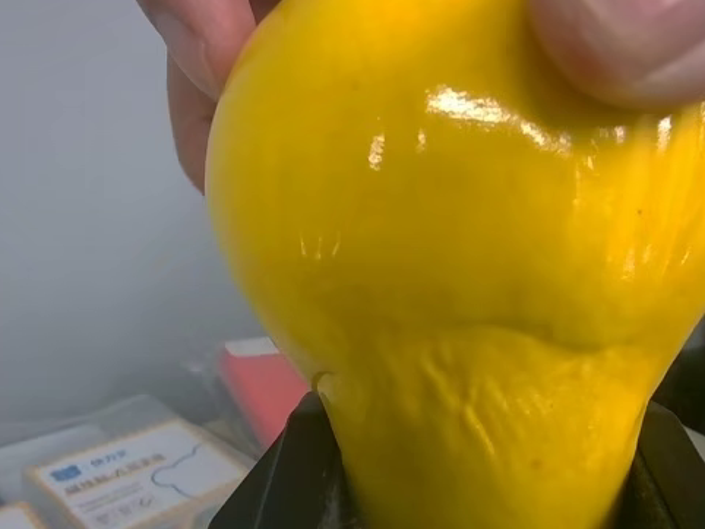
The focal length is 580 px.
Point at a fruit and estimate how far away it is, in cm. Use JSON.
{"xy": [486, 288], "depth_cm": 5.5}
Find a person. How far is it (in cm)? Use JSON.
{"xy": [648, 56], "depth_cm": 5.1}
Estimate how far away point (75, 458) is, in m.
0.423
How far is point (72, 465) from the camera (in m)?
0.413
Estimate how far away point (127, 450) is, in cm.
43.0
